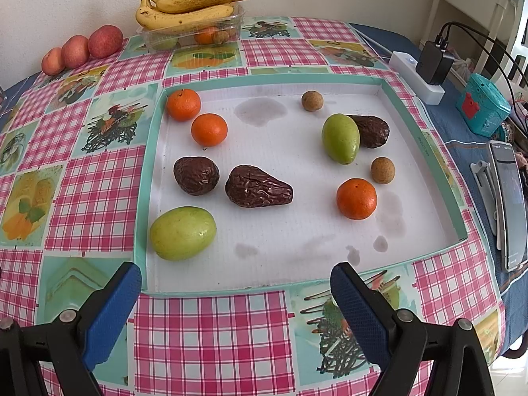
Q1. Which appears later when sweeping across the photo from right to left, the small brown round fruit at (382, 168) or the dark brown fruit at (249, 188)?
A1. the dark brown fruit

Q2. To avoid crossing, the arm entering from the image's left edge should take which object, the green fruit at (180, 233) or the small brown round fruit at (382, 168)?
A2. the green fruit

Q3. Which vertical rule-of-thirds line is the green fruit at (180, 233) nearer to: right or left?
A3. left

